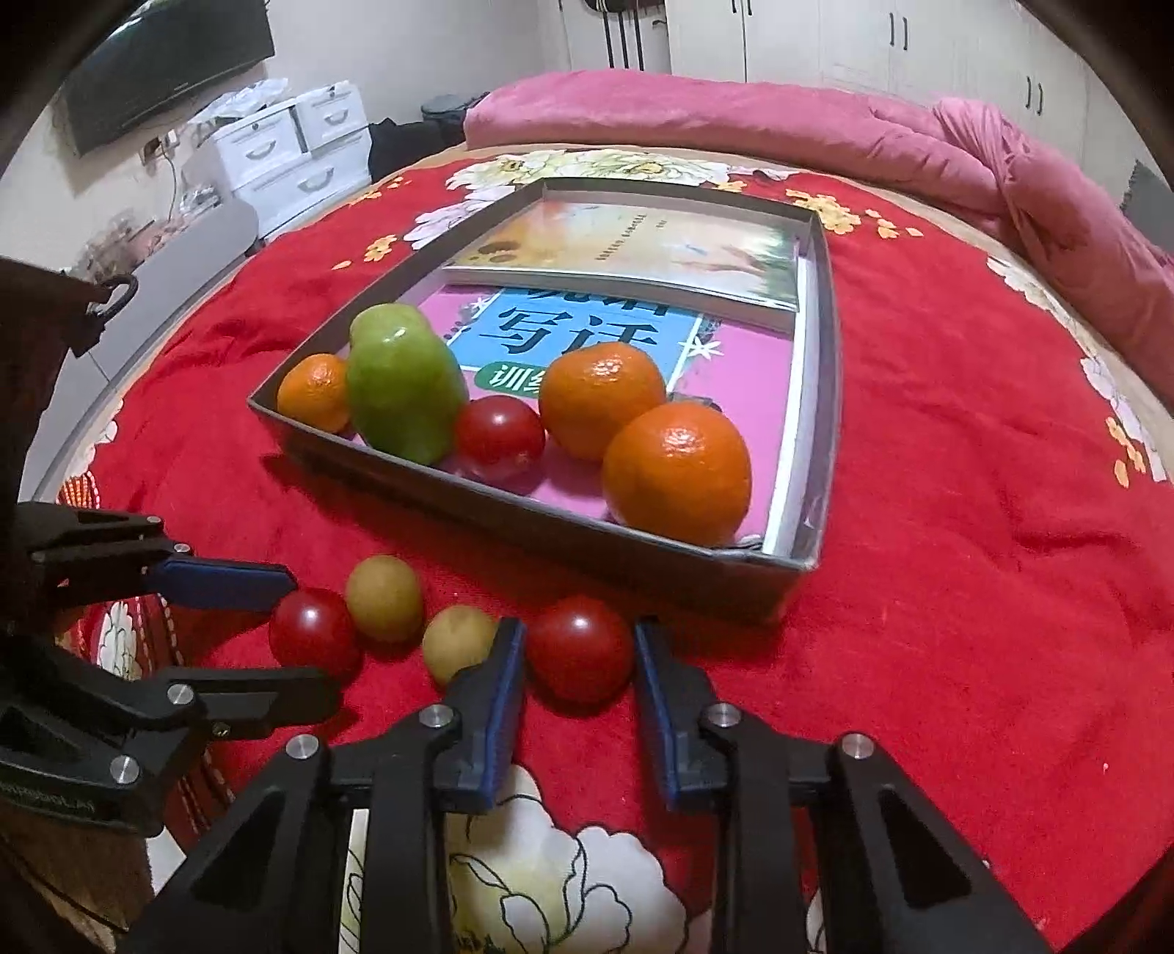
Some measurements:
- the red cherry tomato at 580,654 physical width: 1.1 inches
